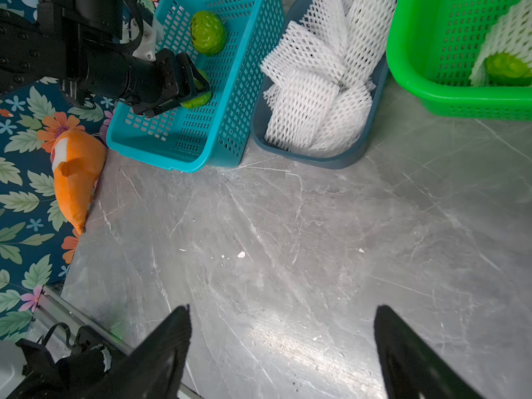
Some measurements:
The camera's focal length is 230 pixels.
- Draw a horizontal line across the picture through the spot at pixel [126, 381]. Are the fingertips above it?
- Yes
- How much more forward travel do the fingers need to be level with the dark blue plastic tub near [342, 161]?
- 19.3 centimetres
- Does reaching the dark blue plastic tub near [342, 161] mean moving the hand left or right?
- Right
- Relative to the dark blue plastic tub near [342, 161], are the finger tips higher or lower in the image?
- Lower
